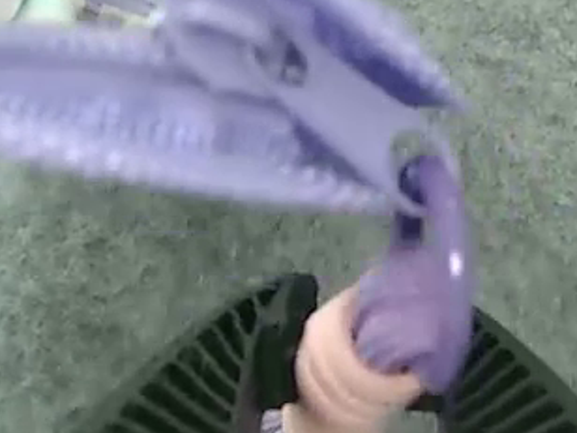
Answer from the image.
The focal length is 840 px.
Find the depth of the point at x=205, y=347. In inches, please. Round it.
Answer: 5
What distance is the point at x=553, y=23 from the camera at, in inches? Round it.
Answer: 11
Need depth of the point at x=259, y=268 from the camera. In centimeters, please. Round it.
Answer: 25
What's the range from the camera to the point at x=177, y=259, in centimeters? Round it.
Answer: 26
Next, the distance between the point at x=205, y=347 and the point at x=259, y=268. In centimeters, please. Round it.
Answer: 14
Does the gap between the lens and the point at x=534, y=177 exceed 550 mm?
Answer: nope
